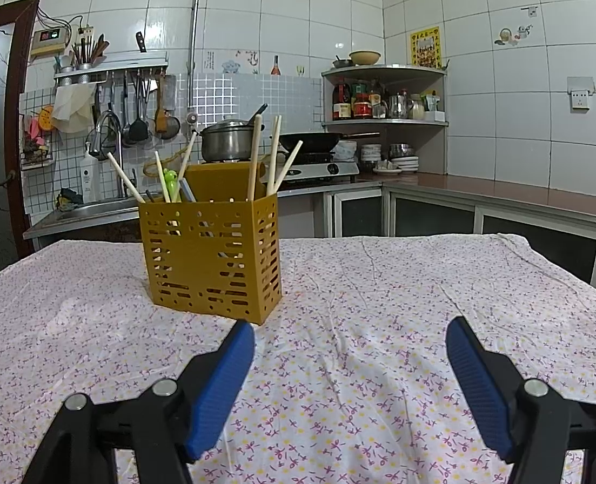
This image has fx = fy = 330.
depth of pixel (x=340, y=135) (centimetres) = 155.4
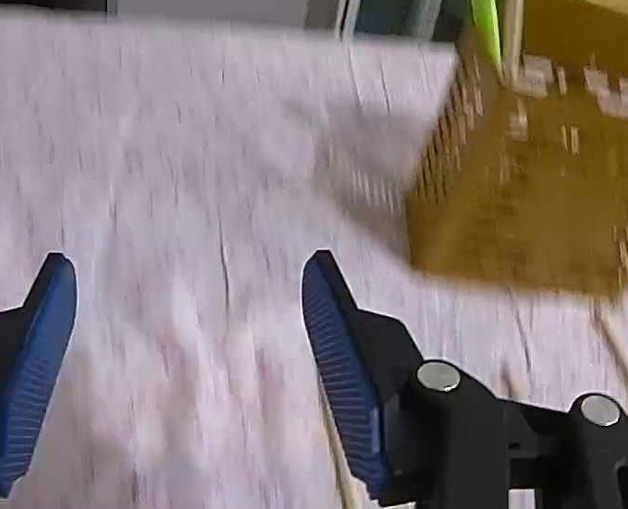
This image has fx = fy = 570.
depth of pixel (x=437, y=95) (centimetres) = 47.0
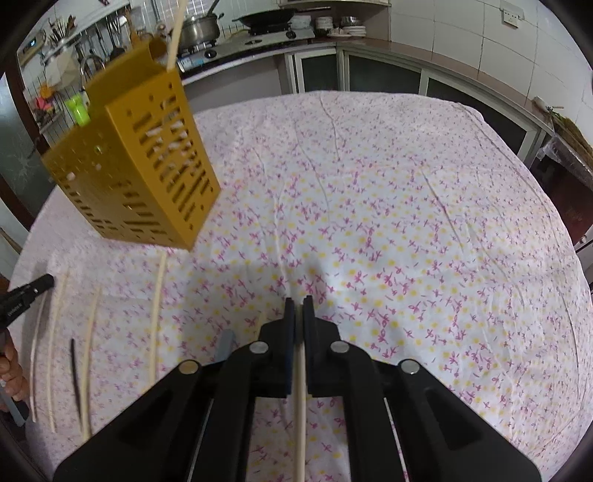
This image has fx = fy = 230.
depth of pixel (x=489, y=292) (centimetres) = 12.3
